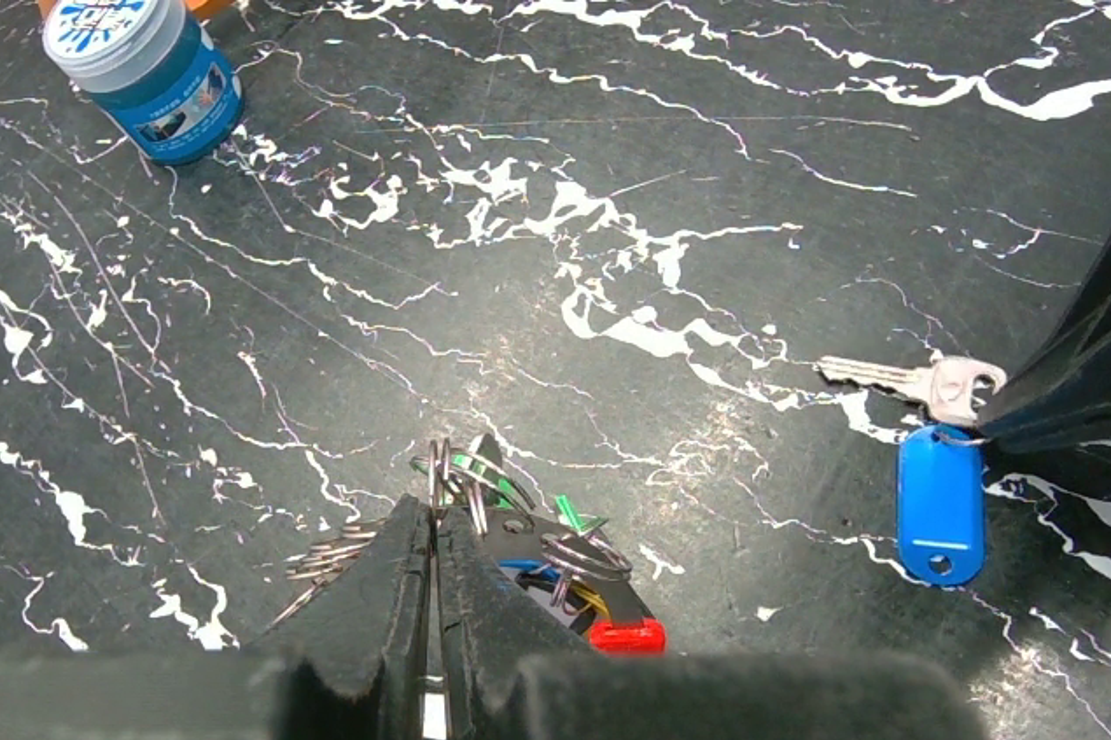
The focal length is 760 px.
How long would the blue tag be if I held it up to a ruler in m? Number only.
0.048
